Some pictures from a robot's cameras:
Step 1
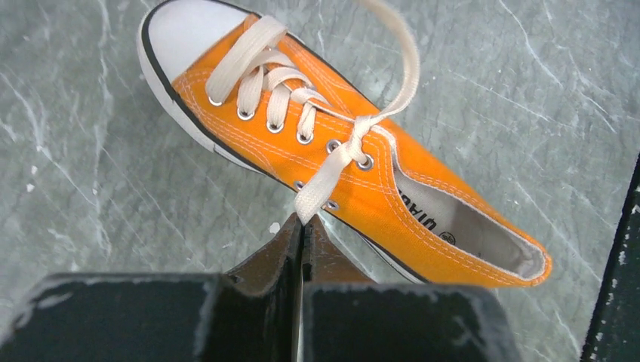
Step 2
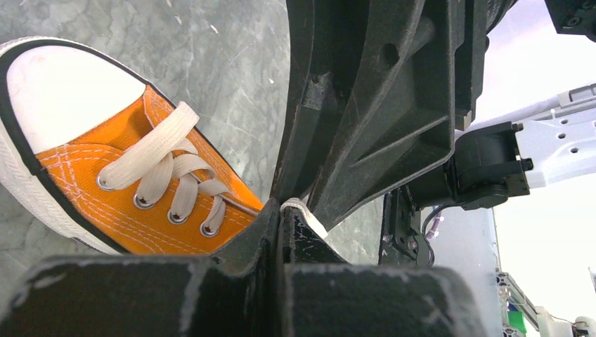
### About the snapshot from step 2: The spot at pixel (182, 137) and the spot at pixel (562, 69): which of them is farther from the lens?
The spot at pixel (562, 69)

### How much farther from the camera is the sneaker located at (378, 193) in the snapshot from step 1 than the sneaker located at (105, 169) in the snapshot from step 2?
38 millimetres

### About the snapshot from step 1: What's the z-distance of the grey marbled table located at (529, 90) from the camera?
252 millimetres

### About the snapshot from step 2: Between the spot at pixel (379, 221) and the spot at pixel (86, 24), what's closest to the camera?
The spot at pixel (86, 24)

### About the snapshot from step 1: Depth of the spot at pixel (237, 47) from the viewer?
160 millimetres

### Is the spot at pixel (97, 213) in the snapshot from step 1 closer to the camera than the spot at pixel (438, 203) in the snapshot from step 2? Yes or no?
Yes

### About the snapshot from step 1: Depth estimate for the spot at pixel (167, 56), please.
174 millimetres

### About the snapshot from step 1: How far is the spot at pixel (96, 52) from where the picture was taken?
211 millimetres

